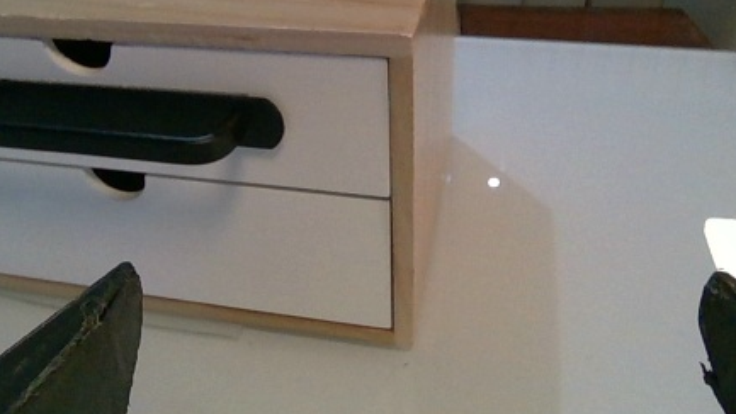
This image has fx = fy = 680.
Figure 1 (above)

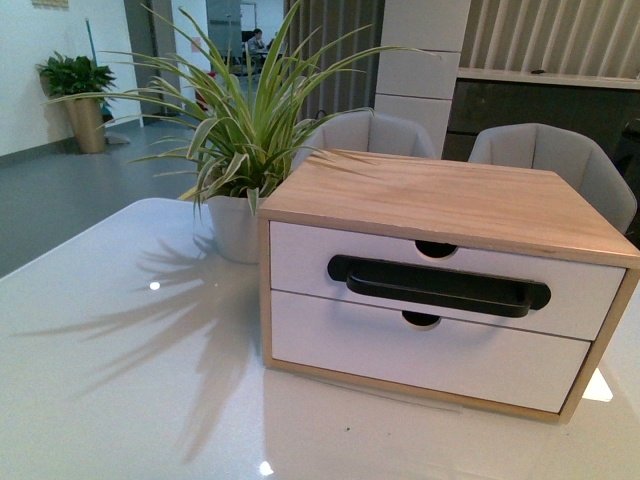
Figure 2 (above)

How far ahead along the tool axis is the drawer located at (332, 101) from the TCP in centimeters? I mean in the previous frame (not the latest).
21.5 cm.
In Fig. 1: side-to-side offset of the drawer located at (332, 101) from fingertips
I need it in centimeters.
2.4 cm left.
